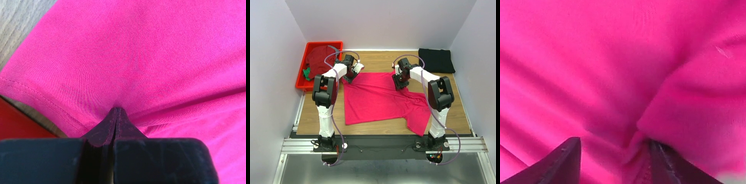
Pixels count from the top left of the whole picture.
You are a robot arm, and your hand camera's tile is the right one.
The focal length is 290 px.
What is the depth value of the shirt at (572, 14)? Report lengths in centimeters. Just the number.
13.0
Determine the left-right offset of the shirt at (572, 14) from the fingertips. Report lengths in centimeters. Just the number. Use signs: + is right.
-1.8
